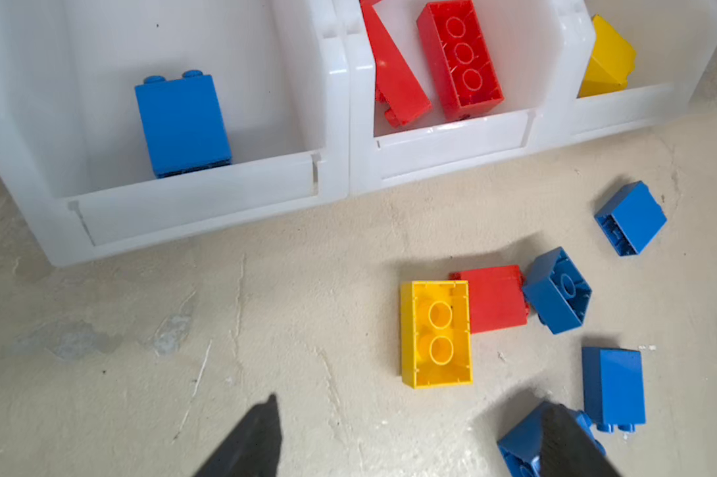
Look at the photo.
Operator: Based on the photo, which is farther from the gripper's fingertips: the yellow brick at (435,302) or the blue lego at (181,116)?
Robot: the blue lego
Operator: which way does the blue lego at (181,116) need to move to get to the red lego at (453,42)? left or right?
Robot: right
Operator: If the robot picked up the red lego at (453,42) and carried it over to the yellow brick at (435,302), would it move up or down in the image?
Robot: down
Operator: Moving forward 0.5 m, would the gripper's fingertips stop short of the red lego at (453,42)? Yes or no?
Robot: no
